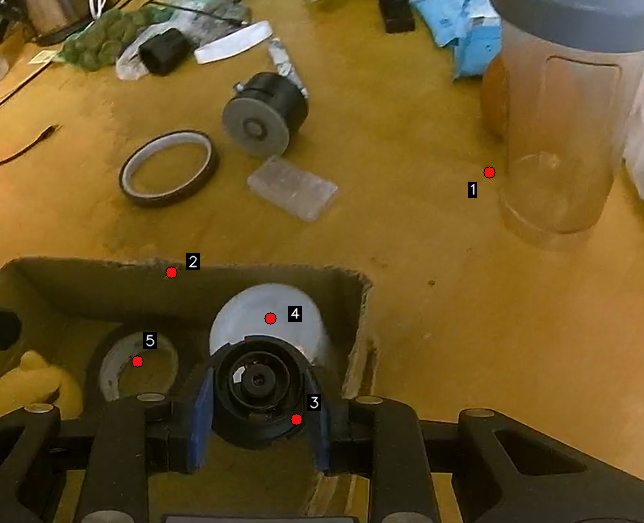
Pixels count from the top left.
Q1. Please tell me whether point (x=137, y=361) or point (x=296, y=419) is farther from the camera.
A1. point (x=137, y=361)

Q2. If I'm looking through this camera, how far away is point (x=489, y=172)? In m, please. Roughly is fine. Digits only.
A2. 0.36

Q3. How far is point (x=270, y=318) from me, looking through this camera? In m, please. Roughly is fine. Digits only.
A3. 0.24

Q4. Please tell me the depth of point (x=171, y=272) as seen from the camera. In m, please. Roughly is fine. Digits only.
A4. 0.26

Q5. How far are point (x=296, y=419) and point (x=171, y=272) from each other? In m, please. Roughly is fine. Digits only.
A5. 0.16

